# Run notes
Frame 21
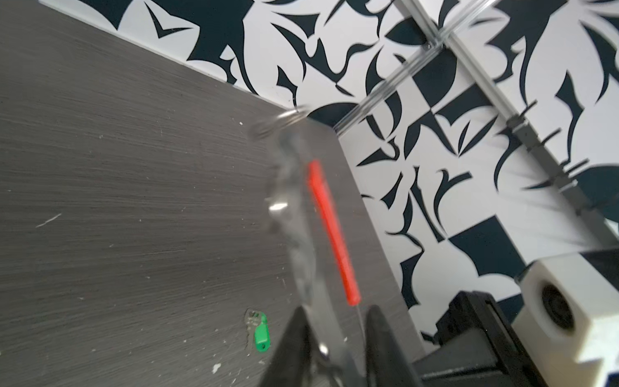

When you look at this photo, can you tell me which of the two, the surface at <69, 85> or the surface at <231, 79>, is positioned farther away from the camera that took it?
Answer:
the surface at <231, 79>
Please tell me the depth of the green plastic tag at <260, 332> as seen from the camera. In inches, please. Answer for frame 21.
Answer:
approx. 16.8 in
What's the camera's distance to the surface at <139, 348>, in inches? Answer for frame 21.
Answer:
approx. 13.0 in
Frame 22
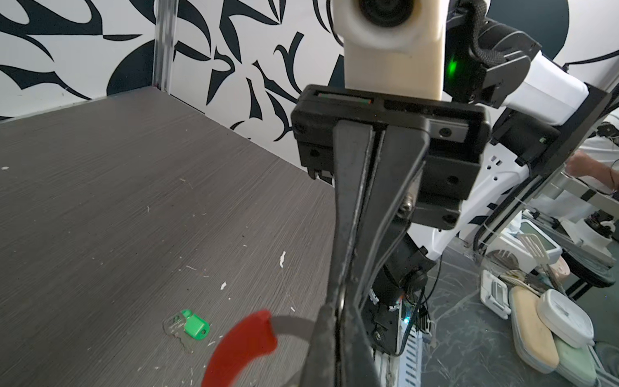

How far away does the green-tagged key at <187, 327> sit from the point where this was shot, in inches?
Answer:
approx. 15.9 in
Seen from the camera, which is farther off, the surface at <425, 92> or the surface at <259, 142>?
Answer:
the surface at <259, 142>
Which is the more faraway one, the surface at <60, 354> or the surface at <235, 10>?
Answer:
the surface at <235, 10>
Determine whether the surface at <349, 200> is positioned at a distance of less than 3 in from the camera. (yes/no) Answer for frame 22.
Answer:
no
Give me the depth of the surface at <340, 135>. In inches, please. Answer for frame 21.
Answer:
approx. 39.1 in
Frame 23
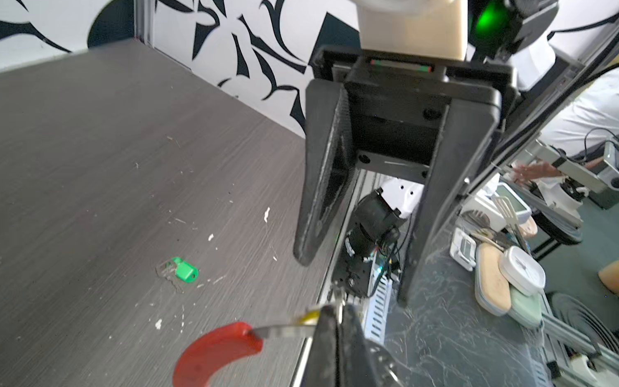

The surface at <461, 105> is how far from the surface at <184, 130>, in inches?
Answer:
approx. 24.9 in
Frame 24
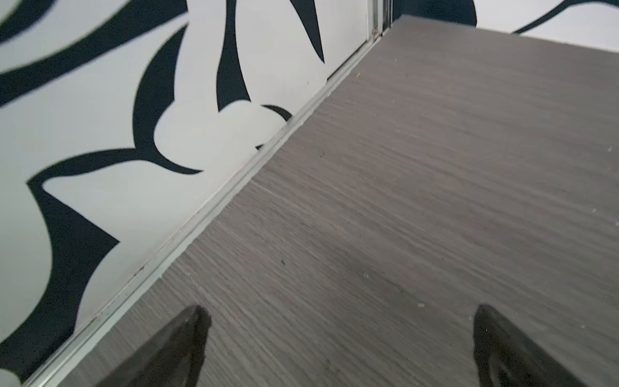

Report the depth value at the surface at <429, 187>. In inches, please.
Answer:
approx. 9.3 in
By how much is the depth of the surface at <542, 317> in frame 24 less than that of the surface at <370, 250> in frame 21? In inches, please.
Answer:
22.3 in
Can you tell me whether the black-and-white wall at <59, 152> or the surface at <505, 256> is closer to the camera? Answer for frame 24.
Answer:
the surface at <505, 256>
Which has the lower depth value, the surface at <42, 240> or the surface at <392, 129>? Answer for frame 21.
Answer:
the surface at <42, 240>
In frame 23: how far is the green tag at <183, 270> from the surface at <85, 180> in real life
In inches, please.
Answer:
approx. 8.7 in
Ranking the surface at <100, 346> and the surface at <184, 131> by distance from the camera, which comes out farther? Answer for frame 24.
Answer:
the surface at <184, 131>
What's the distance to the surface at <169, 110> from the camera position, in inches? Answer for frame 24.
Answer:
approx. 10.7 in
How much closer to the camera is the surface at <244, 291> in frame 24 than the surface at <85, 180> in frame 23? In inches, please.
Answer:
10.4 in
